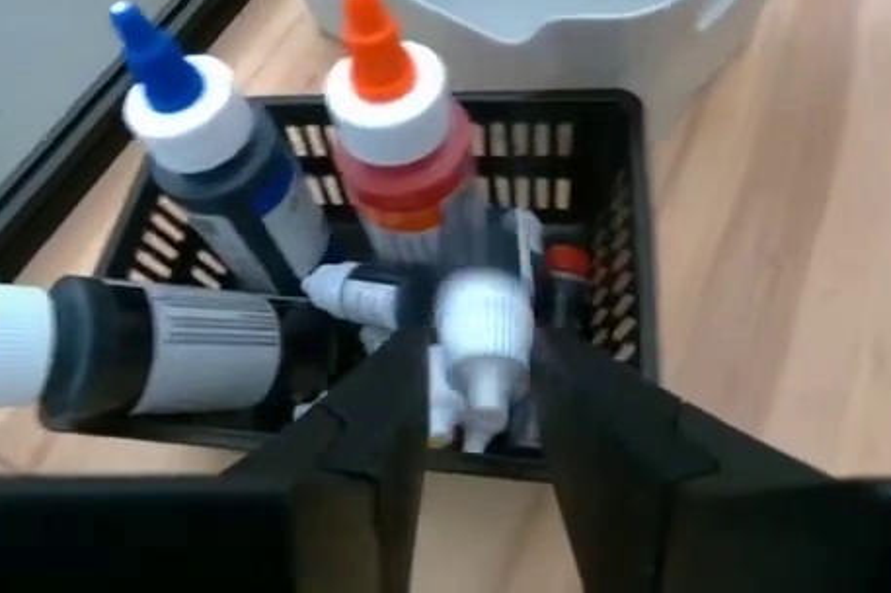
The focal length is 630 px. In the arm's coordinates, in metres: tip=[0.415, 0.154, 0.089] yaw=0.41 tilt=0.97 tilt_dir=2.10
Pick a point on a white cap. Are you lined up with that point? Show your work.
White cap: pixel (12, 322)
Going straight down, the gripper lands at: (484, 357)
Gap right in the image ≈ -0.101 m
Gap up in the image ≈ 0.017 m
Image right, in the arm's axes = (cos(yaw), sin(yaw)) = (cos(0.41), sin(0.41)) = (0.917, 0.399)
Image up, in the arm's axes = (-sin(yaw), cos(yaw)) = (-0.399, 0.917)
Move = gap right × image right + gap up × image up = -0.101 × (0.917, 0.399) + 0.017 × (-0.399, 0.917) = (-0.099, -0.025) m
Goal = tip + move = (0.415, 0.154) + (-0.099, -0.025) = (0.316, 0.129) m
Length of the move = √((-0.099)² + (-0.025)²) = 0.102 m
Lined up (within 0.02 m)? 0.102 ≥ 0.02, so no
